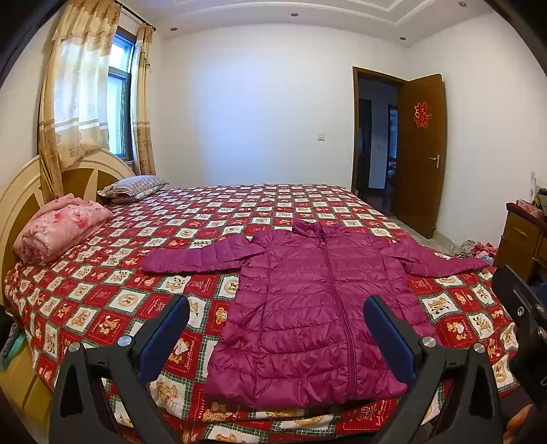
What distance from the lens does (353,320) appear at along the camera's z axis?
0.309 metres

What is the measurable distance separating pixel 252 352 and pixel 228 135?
225.5 cm

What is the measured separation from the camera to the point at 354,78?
1860mm

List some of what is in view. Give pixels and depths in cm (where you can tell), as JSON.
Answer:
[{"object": "folded pink quilt", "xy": [58, 229]}, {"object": "magenta quilted puffer jacket", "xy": [308, 307], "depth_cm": 35.9}, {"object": "red patterned bed cover", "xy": [113, 301], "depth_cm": 35.5}, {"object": "striped pillow", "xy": [133, 188], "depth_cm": 122.1}]

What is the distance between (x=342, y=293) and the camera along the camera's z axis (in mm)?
412

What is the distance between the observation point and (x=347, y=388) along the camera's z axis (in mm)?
211

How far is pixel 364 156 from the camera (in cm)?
351.6

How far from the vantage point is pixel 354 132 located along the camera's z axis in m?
2.140

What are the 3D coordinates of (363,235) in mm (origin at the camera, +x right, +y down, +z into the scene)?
(285, 0, 649)

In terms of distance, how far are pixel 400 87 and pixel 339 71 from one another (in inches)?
34.96

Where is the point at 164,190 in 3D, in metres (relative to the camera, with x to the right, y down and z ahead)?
(-0.925, -0.372, 1.561)

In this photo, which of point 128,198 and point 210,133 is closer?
point 128,198

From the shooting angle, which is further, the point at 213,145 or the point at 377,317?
the point at 213,145

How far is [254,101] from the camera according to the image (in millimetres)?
1965

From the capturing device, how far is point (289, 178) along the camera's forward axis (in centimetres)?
232.3

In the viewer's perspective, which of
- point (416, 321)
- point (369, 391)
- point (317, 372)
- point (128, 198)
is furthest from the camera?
point (128, 198)

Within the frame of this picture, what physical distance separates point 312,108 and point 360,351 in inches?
94.10

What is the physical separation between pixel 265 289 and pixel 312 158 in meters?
2.114
